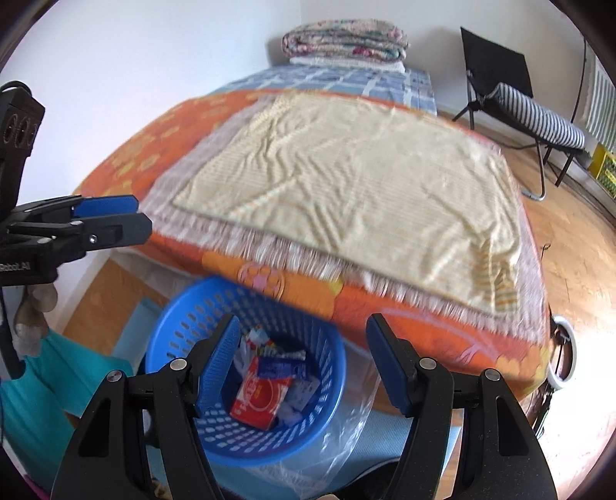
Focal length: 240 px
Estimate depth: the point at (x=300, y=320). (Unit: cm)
34.9 cm

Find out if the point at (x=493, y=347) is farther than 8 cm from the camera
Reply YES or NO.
YES

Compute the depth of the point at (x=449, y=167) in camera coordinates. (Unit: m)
0.333 m

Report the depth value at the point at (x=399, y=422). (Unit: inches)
14.2 in

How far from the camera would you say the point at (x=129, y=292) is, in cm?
60.6 cm

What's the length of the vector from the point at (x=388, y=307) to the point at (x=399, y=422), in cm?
34.1 cm

